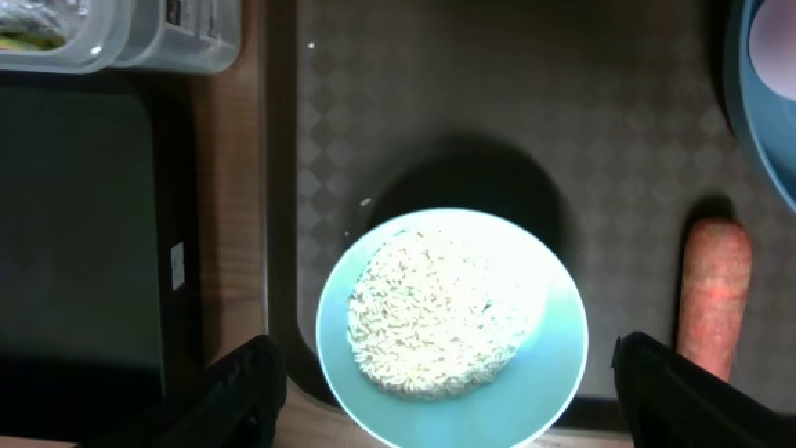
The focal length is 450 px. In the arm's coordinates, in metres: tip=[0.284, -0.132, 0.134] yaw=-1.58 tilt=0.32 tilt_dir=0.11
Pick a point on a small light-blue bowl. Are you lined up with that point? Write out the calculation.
Small light-blue bowl: at (505, 414)
Going straight down, the gripper lands at: (454, 229)
Error right in the image ≈ 0.026 m
Error up in the image ≈ -0.087 m
Image right, in the arm's axes = (cos(yaw), sin(yaw)) = (cos(-1.58), sin(-1.58)) = (-0.009, -1.000)
Image up, in the arm's axes = (-sin(yaw), cos(yaw)) = (1.000, -0.009)
Move = error right × image right + error up × image up = 0.026 × (-0.009, -1.000) + (-0.087) × (1.000, -0.009) = (-0.087, -0.025) m
Goal = tip + move = (0.284, -0.132) + (-0.087, -0.025) = (0.197, -0.157) m
Distance to move = √((-0.087)² + (-0.025)²) = 0.091 m
Lined up (within 0.02 m)? 0.091 ≥ 0.02, so no
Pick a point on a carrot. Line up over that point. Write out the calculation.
Carrot: at (716, 268)
Going straight down, the gripper lands at: (454, 229)
Error right in the image ≈ 0.120 m
Error up in the image ≈ -0.012 m
Image right, in the arm's axes = (cos(yaw), sin(yaw)) = (cos(-1.58), sin(-1.58)) = (-0.009, -1.000)
Image up, in the arm's axes = (-sin(yaw), cos(yaw)) = (1.000, -0.009)
Move = error right × image right + error up × image up = 0.120 × (-0.009, -1.000) + (-0.012) × (1.000, -0.009) = (-0.013, -0.120) m
Goal = tip + move = (0.284, -0.132) + (-0.013, -0.120) = (0.271, -0.252) m
Distance to move = √((-0.013)² + (-0.120)²) = 0.121 m
Lined up to begin with (within 0.02 m)? 0.121 ≥ 0.02, so no
